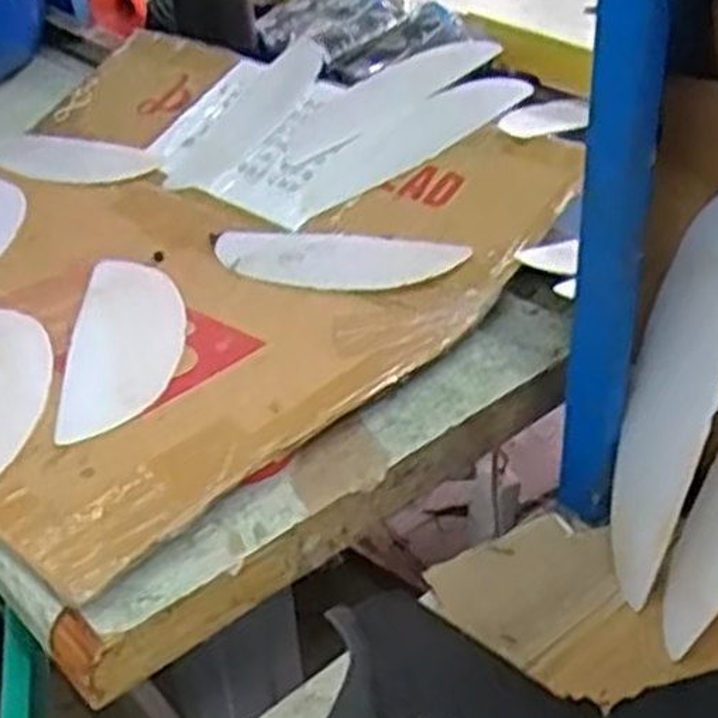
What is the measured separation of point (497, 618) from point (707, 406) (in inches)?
6.17

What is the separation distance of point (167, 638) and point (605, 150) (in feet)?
1.059

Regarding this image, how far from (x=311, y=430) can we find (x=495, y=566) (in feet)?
0.420

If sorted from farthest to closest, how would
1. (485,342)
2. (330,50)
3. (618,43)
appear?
1. (330,50)
2. (485,342)
3. (618,43)

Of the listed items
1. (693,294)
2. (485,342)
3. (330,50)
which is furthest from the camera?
(330,50)

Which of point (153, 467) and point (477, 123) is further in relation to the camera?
point (477, 123)

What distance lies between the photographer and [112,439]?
1.940 feet

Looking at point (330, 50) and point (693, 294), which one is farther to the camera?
point (330, 50)

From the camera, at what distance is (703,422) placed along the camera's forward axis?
52.5 cm

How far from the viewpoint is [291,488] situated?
57.8 cm

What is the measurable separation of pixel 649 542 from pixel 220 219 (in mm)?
416

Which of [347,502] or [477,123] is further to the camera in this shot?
[477,123]

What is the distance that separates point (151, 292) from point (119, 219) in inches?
4.82

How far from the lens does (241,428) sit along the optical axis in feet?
1.946

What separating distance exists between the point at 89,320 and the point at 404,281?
21.5cm

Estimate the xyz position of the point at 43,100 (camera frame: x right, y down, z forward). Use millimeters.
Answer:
(-321, -262, 1071)

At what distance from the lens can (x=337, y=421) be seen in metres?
0.611

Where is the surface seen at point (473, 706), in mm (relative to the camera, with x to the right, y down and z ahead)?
(43, 130, 391)

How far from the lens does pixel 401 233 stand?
2.484 ft

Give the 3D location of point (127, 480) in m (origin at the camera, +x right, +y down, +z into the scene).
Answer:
(-0.126, 0.066, 0.567)

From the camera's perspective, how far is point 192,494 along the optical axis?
549 mm

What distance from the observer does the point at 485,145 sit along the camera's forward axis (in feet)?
2.568

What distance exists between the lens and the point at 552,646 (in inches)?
21.54
